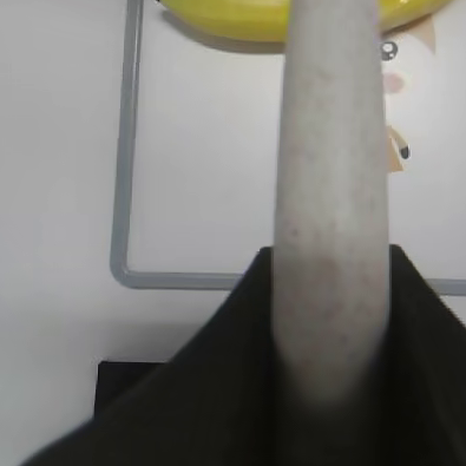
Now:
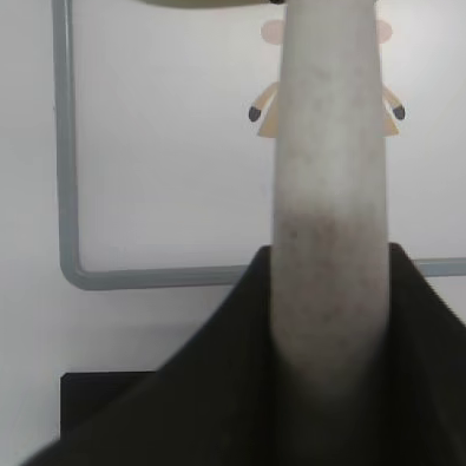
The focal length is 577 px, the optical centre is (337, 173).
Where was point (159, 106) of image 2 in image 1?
[207, 133]
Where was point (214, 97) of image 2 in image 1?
[254, 128]
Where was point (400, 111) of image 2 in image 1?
[405, 151]
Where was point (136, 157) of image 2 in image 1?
[183, 174]
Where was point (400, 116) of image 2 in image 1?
[405, 155]
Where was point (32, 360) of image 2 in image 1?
[75, 347]
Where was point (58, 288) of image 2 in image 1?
[104, 284]
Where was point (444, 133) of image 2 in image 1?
[443, 172]
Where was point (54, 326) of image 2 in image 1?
[98, 317]
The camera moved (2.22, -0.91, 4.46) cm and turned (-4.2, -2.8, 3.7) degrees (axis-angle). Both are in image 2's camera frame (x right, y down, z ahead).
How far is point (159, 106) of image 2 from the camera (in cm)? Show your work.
Match in image 1: (207, 133)
Lens distortion: small
Without the rotation = (207, 133) rotated by (4.2, 2.8, -3.7) degrees = (232, 98)
Shift in x = 232 - 159 = 73 px
Pixels from centre = 232 - 337 = -105 px
Depth = (focal length * move right - pixels from centre * move ahead) / shift = (577 * 2.22 - (-105) * 4.46) / 73 = (1280.94 - (-468.3)) / 73 = 1749.24 / 73 = 24.0 cm
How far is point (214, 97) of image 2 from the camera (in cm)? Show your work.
Match in image 1: (254, 128)
Lens distortion: small
Without the rotation = (254, 128) rotated by (4.2, 2.8, -3.7) degrees = (278, 90)
Shift in x = 278 - 214 = 64 px
Pixels from centre = 278 - 337 = -59 px
Depth = (focal length * move right - pixels from centre * move ahead) / shift = (577 * 2.22 - (-59) * 4.46) / 64 = (1280.94 - (-263.14)) / 64 = 1544.08 / 64 = 24.1 cm
